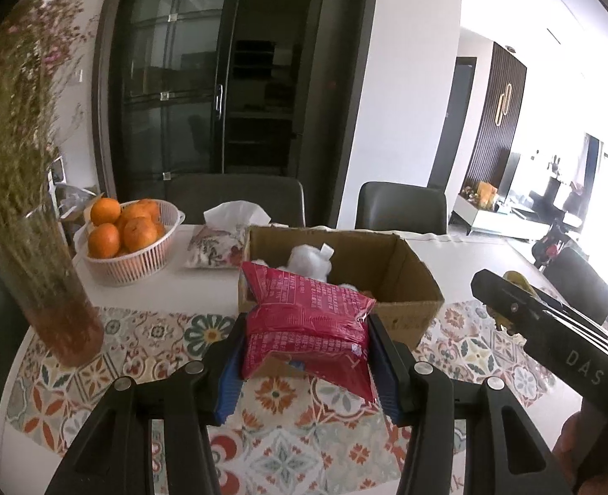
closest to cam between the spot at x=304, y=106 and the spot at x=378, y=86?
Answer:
the spot at x=378, y=86
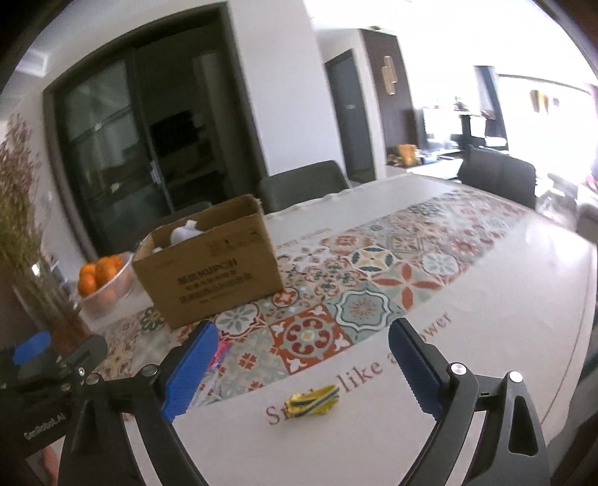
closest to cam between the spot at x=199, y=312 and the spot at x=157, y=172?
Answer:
the spot at x=199, y=312
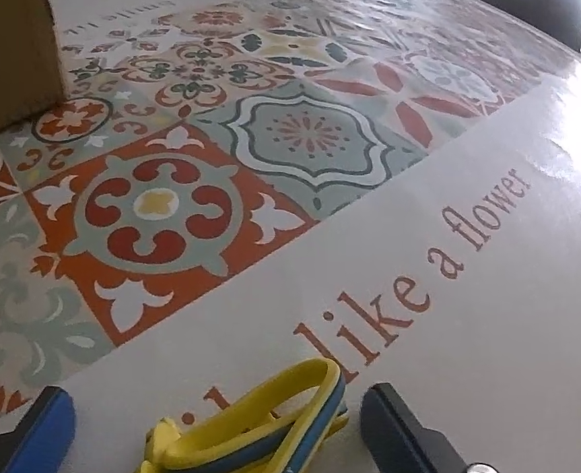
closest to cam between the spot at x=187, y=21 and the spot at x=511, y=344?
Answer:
the spot at x=511, y=344
